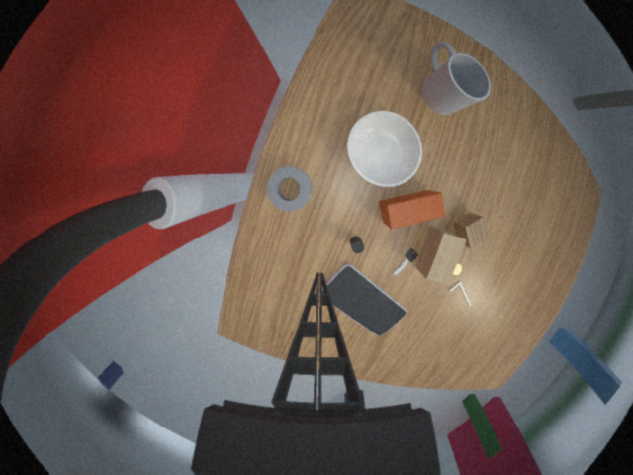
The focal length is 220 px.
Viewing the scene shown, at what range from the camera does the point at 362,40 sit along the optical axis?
24.1cm

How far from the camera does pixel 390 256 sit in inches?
13.09

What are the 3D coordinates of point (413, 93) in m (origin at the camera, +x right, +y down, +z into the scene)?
(0.146, -0.216, 0.261)

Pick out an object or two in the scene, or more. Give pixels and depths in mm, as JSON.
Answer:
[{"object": "cap", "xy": [357, 244], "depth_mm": 299}, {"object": "bowl", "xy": [385, 148], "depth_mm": 286}, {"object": "key", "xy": [407, 259], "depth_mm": 329}, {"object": "cube", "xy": [471, 229], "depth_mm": 275}, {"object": "phone", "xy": [364, 300], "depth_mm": 346}, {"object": "block", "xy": [411, 208], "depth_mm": 264}]

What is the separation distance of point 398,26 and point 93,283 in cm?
74.6

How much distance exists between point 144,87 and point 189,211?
10.59 inches

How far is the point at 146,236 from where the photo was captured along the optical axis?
1.494 feet

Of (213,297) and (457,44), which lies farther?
(213,297)

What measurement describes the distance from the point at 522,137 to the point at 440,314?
1.250 ft

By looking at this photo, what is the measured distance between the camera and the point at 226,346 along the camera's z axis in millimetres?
1342

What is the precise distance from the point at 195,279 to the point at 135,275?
23.37 inches

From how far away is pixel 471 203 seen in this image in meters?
0.301

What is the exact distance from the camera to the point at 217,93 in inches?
19.61

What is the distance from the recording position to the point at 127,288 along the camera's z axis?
1288 millimetres

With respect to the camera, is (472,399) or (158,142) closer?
(158,142)

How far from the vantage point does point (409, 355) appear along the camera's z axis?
1.277 feet

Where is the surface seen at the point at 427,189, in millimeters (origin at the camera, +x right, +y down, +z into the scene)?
(168, -72, 301)

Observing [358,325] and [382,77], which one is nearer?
[382,77]
